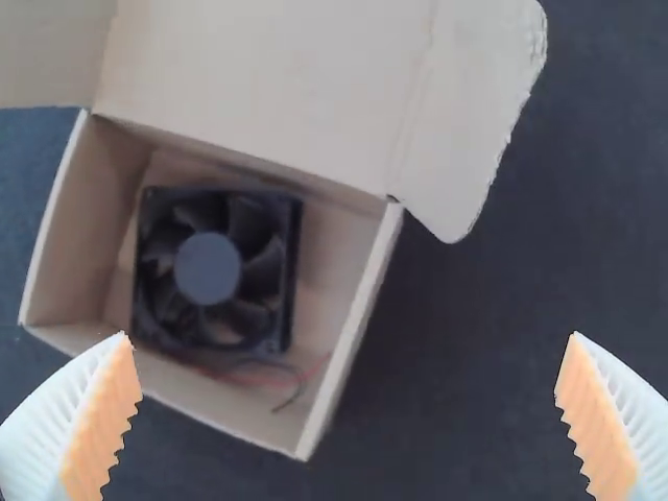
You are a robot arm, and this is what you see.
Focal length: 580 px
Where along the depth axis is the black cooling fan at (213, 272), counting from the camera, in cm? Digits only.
31.7
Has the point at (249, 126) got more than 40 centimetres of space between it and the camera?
no
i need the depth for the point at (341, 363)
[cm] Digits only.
24.9
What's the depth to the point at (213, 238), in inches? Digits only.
12.5
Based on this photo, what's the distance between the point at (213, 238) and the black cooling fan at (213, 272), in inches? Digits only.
0.8
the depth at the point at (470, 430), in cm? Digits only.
32.7
